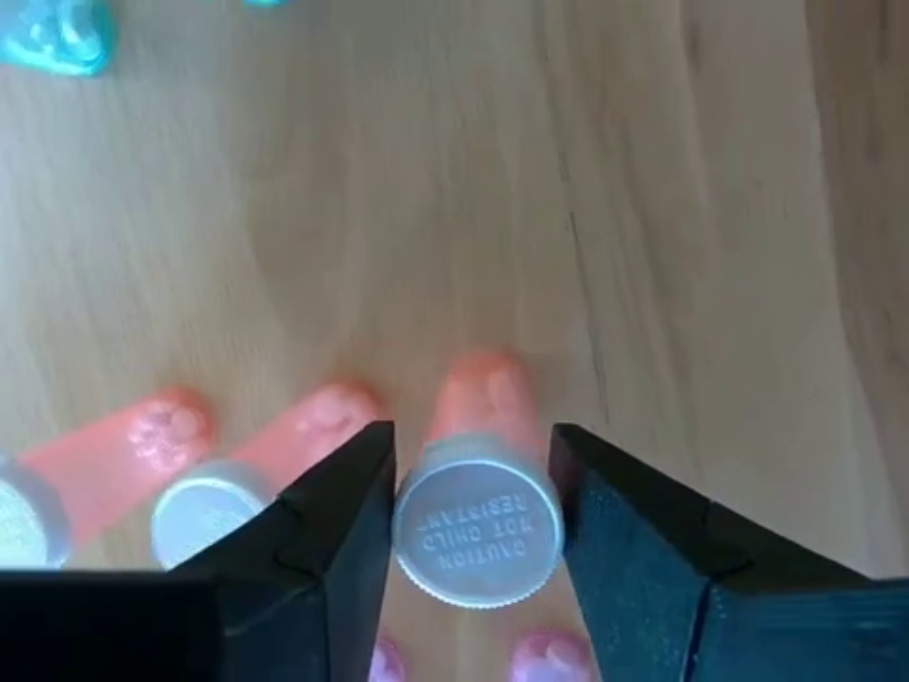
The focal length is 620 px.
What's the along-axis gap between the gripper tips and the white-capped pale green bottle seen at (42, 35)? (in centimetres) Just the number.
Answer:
6.6
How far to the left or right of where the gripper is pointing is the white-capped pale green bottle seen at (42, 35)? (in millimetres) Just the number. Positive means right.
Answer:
-103
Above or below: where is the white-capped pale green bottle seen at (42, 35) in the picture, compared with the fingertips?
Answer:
above
